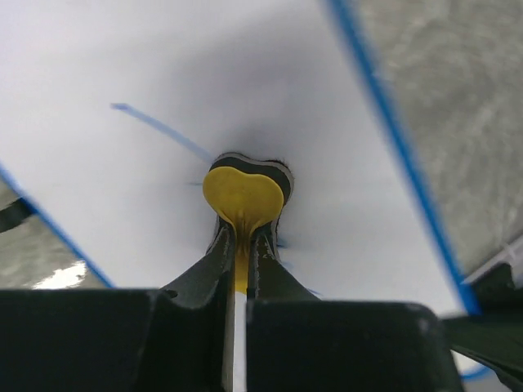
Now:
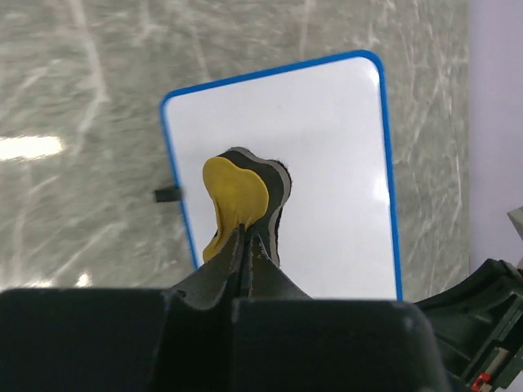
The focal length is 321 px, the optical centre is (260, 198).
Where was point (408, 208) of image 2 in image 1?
[452, 96]
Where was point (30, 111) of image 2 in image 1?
out of view
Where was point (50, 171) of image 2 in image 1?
out of view
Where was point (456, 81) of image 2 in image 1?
out of view
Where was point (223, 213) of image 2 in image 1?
moved
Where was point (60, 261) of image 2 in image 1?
out of view
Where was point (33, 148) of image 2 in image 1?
out of view
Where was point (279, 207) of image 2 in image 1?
moved
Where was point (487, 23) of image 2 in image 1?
out of view
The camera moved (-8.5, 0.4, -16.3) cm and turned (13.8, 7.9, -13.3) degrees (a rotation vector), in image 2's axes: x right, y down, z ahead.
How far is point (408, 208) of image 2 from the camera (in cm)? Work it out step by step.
Same point in image 1: (452, 96)
Lens distortion: small
Without the rotation = (452, 96) rotated by (-13.8, -7.9, 13.3) degrees = (400, 217)
Disparity in y = 217 - 208 = 9 px, too small to triangulate
Depth ≈ 54.8 cm
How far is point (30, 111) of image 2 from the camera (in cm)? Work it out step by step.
Same point in image 1: out of view, so can't triangulate
Depth ≈ 28.6 cm
